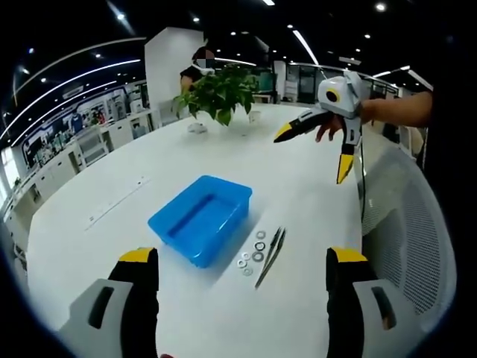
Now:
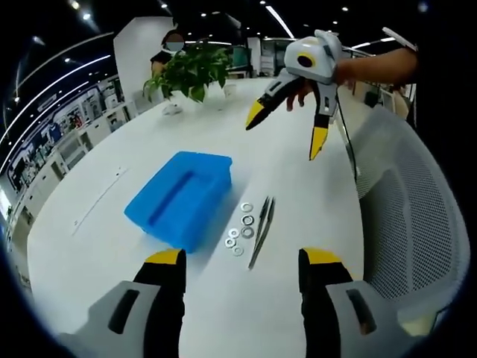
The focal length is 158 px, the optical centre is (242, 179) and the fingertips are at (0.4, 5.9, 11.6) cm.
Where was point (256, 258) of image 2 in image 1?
[263, 279]
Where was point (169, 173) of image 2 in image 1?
[193, 193]
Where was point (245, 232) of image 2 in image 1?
[256, 256]
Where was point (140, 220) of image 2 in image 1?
[161, 231]
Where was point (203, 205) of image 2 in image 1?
[223, 229]
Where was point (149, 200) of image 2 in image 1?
[172, 215]
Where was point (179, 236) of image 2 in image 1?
[198, 252]
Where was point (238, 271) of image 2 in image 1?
[245, 290]
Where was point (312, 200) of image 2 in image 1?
[320, 233]
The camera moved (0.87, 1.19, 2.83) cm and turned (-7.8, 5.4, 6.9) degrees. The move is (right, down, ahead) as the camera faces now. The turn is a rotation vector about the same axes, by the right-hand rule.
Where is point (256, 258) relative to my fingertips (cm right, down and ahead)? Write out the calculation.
In image 1: (263, 279)
Lens distortion: too large to triangulate
Depth ≈ 18.8 cm
Right of the camera ≈ 1.9 cm
Down from the camera ≈ 10.2 cm
Offset = (right, down, depth) - fingertips = (1.9, 10.2, 18.8) - (0.4, 5.9, 11.6) = (1.5, 4.3, 7.2) cm
Is that point where the fingertips would close? no
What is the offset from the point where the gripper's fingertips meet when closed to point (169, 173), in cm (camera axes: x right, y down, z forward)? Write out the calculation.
In image 1: (193, 193)
Lens distortion: small
With the camera's turn undone = (193, 193) rotated by (7.8, -5.4, -6.9) degrees = (177, 178)
Disparity in x = 177 - 169 = 8 px, too small to triangulate
Depth ≈ 27.7 cm
Right of the camera ≈ -13.8 cm
Down from the camera ≈ -1.2 cm
Offset = (right, down, depth) - fingertips = (-13.8, -1.2, 27.7) - (0.4, 5.9, 11.6) = (-14.2, -7.1, 16.1) cm
Is that point where the fingertips would close? no
